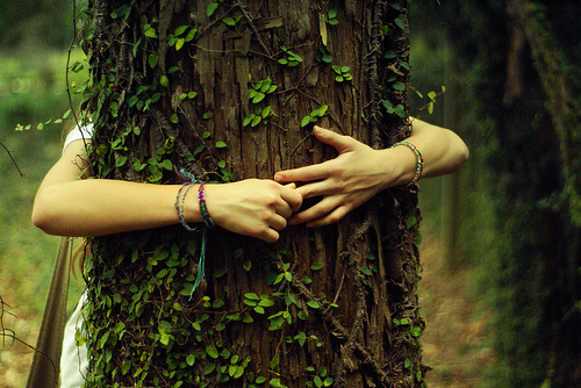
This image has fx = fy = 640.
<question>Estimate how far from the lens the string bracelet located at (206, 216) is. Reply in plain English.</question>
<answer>From the viewpoint of this photo, the string bracelet located at (206, 216) is 773 millimeters away.</answer>
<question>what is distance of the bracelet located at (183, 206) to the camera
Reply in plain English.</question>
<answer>The distance between the lens and the bracelet located at (183, 206) is 775 millimeters.</answer>
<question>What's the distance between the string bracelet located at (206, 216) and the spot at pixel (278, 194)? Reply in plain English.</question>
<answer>The distance from the string bracelet located at (206, 216) to the spot at pixel (278, 194) is 91 millimeters.</answer>
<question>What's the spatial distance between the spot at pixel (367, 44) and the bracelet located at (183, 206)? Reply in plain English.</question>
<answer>The Euclidean distance from the spot at pixel (367, 44) to the bracelet located at (183, 206) measures 330 millimeters.</answer>
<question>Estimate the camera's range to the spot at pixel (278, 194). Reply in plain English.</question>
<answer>As far as I can tell, the spot at pixel (278, 194) is 778 millimeters from the camera.</answer>
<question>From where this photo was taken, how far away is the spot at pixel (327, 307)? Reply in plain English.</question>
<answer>The photo places the spot at pixel (327, 307) at a depth of 836 millimeters.</answer>
